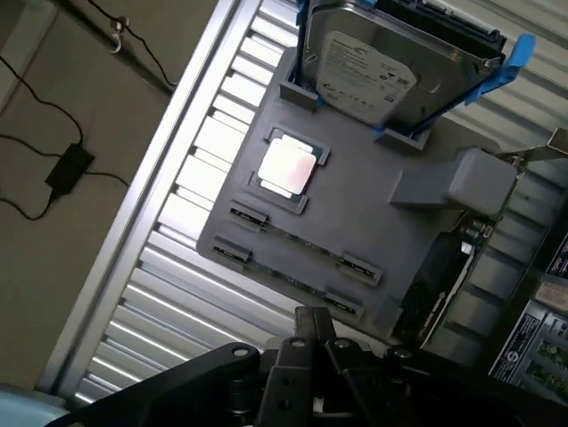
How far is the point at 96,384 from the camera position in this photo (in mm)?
336

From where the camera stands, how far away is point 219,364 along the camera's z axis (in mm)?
95

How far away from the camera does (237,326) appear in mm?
334

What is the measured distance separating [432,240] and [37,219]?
1.339 meters

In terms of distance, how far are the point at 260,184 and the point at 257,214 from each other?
29 millimetres

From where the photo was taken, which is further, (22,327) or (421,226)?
(22,327)

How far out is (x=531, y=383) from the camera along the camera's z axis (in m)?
0.288

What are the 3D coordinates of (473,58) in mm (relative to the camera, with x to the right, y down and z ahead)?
(92, -75, 170)

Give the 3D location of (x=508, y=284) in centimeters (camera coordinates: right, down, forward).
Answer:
(21.3, 6.7, 32.9)

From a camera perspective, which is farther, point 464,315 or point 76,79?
point 76,79

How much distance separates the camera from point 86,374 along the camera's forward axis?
337 millimetres

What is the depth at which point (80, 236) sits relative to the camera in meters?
1.208

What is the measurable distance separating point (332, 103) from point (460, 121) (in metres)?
0.125

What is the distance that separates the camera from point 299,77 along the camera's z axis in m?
0.281

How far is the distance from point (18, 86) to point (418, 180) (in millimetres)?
1448

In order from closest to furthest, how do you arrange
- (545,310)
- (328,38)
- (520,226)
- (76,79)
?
1. (328,38)
2. (545,310)
3. (520,226)
4. (76,79)

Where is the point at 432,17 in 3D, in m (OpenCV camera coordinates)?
(0.072, -0.094, 0.169)

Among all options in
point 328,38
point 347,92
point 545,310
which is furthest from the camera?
point 545,310

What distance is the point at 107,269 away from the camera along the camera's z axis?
0.333 metres

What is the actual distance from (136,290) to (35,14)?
4.321 ft

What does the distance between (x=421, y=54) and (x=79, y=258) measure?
131.6cm

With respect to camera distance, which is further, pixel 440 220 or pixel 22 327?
pixel 22 327

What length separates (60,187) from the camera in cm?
119.1
